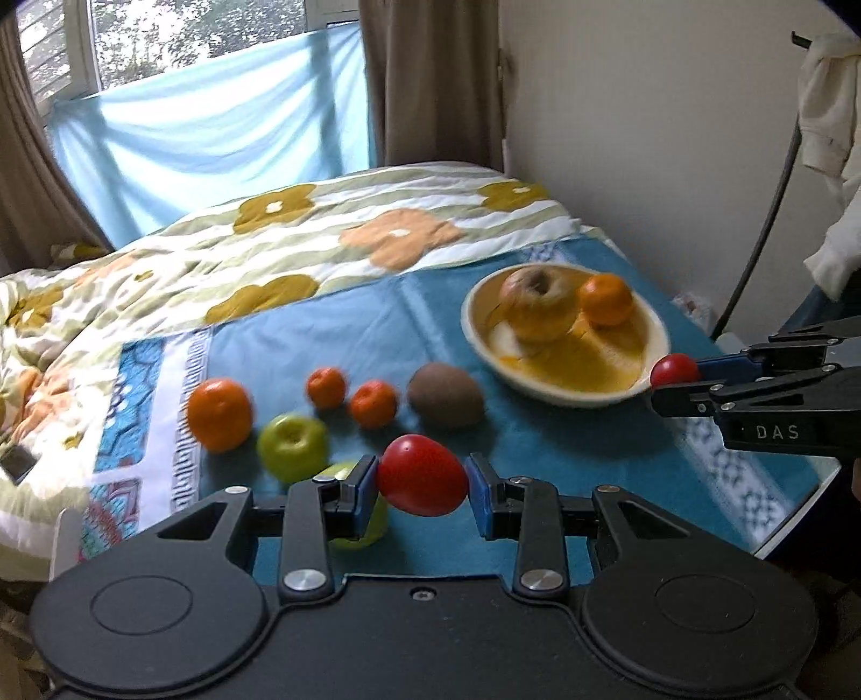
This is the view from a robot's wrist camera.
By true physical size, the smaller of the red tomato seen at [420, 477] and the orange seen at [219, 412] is the red tomato.
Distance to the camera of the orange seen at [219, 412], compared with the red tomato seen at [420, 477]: farther.
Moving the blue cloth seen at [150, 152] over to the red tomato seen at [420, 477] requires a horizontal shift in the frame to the right.
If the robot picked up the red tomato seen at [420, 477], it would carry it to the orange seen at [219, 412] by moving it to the left in the frame.
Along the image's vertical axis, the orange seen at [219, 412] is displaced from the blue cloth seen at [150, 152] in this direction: down.
